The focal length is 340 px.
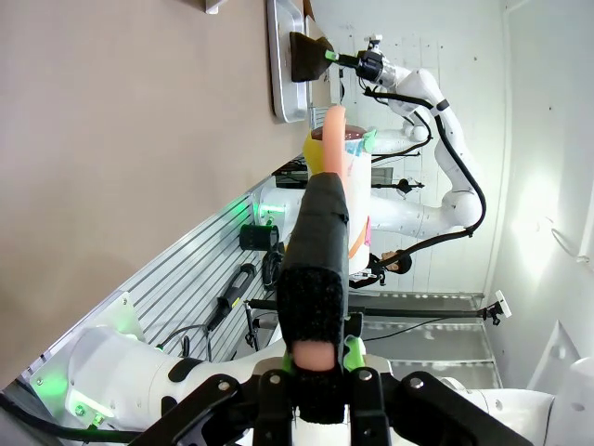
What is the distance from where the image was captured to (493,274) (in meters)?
3.947

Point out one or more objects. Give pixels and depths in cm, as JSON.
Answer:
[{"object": "long stick", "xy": [321, 251], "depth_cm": 9.2}]

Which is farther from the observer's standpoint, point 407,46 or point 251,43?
point 407,46

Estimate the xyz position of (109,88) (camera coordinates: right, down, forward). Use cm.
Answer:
(-19.3, -14.4, 29.0)

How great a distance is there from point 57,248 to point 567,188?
10.706 ft

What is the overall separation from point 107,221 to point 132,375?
20.6 centimetres

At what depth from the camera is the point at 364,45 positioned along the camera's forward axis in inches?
139.26

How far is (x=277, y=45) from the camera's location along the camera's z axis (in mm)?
728

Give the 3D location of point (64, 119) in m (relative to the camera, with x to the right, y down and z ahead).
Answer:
(-0.208, -0.097, 0.240)

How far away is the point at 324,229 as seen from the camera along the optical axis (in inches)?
4.01

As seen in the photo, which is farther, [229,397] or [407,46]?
[407,46]

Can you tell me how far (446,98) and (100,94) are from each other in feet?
13.138

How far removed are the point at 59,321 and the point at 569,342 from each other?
3092 mm

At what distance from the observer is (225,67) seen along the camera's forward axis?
53.5 cm

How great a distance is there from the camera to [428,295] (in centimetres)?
437.7

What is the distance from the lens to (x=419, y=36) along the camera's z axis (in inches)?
130.44

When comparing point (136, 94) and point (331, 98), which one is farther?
point (331, 98)

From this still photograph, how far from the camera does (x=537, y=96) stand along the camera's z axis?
8.572ft
